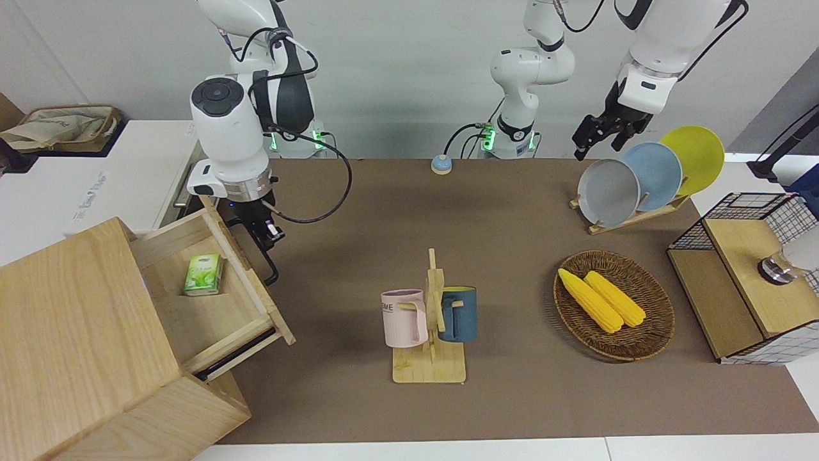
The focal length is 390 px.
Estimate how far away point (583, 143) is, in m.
0.73
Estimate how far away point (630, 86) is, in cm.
60.7
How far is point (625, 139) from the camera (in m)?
0.78
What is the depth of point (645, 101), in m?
0.60
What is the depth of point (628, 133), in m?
0.75
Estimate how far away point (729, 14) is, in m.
0.61
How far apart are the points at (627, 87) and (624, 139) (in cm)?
19.5
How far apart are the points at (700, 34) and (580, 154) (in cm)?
26.5
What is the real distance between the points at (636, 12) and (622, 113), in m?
0.15
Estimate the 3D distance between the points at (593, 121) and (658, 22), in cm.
17.5
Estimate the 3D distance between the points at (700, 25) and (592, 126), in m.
0.20
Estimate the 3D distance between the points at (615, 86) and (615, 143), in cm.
16.2
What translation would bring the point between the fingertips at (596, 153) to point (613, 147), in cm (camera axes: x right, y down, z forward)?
4.0, -1.4, 0.9
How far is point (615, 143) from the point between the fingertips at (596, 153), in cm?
4.5
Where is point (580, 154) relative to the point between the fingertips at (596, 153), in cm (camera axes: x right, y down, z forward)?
-4.6, 0.9, -3.1
